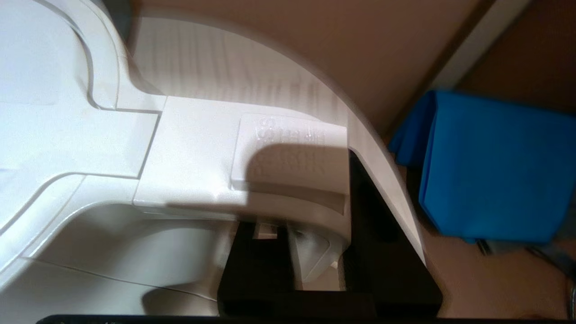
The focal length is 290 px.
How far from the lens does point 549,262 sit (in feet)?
1.695

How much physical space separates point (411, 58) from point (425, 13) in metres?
0.088

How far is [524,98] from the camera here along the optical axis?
53.8 centimetres

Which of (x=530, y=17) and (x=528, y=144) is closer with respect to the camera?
(x=530, y=17)

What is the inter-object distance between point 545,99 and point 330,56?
0.416 meters

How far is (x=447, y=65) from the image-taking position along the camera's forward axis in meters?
0.517

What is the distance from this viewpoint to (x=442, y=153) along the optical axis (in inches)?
18.09

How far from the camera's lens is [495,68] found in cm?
49.9

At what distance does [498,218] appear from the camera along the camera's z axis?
49.5 cm

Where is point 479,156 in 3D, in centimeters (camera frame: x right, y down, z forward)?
(31.6, -1.0, 47.6)

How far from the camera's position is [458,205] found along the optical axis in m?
0.477

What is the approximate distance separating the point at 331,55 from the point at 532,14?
0.953 feet

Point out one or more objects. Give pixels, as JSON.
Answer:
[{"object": "handle", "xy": [288, 157]}]

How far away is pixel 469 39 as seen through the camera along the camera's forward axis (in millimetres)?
468

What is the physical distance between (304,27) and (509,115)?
14.90 inches

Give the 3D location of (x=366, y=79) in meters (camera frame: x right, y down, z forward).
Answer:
(0.147, -0.159, 0.551)

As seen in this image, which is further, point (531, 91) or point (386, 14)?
point (531, 91)
